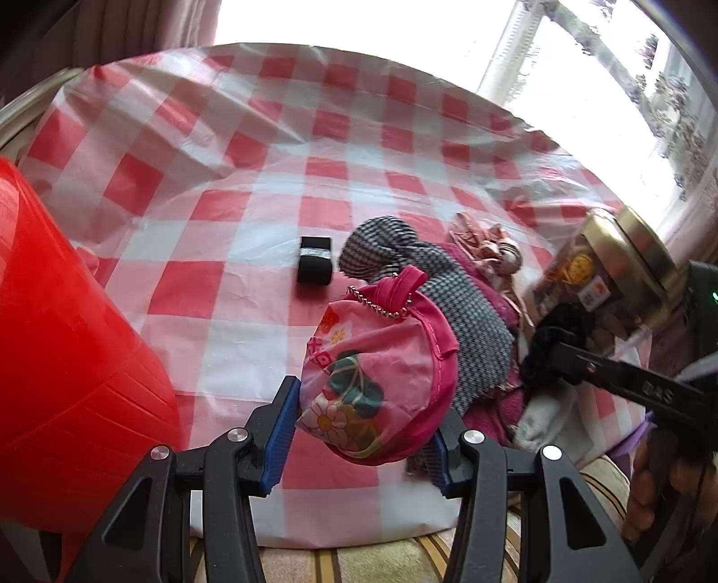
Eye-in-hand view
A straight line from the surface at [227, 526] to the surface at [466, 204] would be 43.6 cm long.
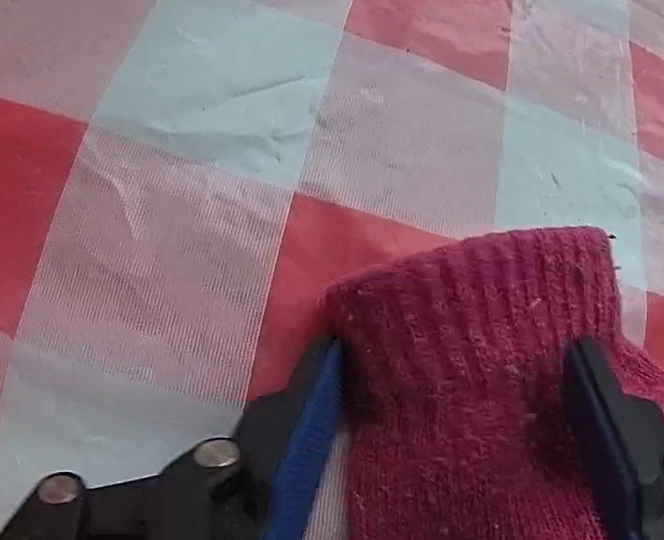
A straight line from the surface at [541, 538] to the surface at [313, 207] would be 9.8 cm long.
